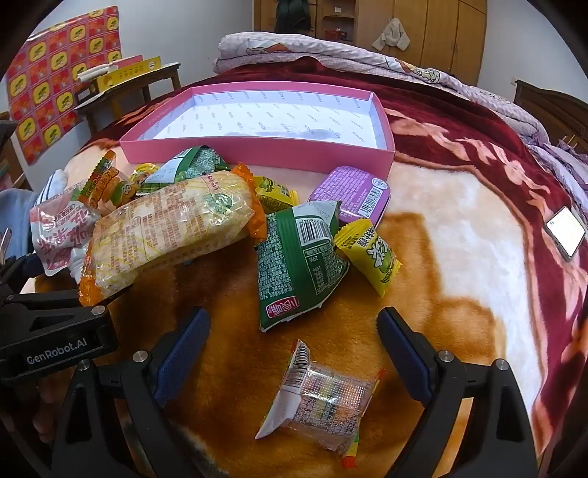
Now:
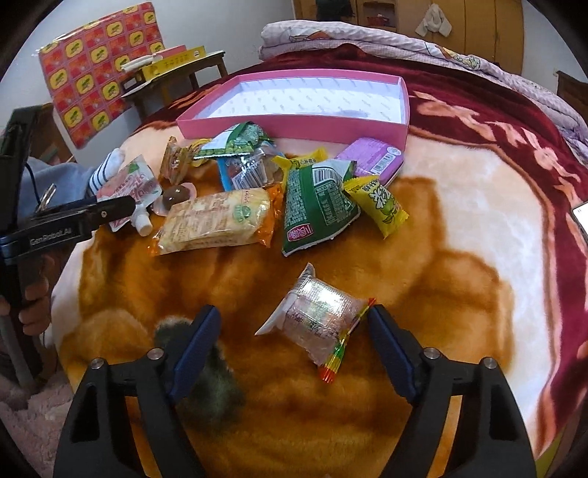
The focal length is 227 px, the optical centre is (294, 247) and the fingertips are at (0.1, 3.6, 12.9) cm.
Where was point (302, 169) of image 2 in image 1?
[280, 217]
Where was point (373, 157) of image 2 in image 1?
[358, 193]
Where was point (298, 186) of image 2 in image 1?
[276, 243]
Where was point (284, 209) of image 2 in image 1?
[257, 271]
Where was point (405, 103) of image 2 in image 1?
[383, 124]
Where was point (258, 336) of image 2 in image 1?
[256, 440]
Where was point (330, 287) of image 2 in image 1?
[331, 373]
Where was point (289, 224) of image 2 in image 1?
[269, 296]
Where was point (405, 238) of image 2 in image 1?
[400, 293]
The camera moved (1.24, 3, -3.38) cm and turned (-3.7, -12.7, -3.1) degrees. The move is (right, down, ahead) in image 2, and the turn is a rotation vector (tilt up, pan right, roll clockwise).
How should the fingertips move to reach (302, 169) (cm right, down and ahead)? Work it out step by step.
Same point in image 1: (280, 217)
Lens distortion: too large to triangulate
Depth by eye ≈ 14.1 cm
Right of the camera ≈ 0.5 cm
Down from the camera ≈ -5.1 cm
Offset = (right, down, depth) - fingertips = (0.5, -5.1, 14.1) - (0.1, 3.6, 12.9) = (0.4, -8.7, 1.2) cm
If I closed now, would that point be between the fingertips? no
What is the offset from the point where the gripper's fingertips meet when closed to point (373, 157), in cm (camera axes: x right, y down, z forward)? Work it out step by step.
Same point in image 1: (358, 193)
Lens distortion: too large to triangulate
Depth by eye ≈ 16.3 cm
Right of the camera ≈ 6.3 cm
Down from the camera ≈ -7.2 cm
Offset = (right, down, depth) - fingertips = (6.3, -7.2, 16.3) - (0.1, 3.6, 12.9) = (6.2, -10.8, 3.4) cm
If I closed now, would that point be between the fingertips? no
